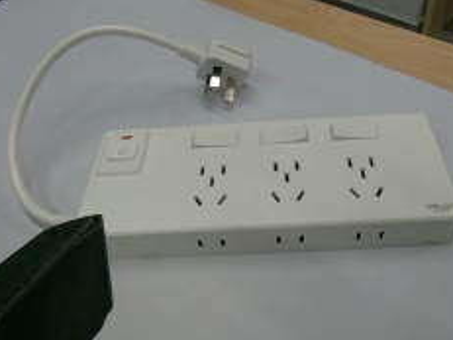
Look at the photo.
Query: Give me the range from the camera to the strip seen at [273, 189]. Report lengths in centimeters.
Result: 24.3 cm
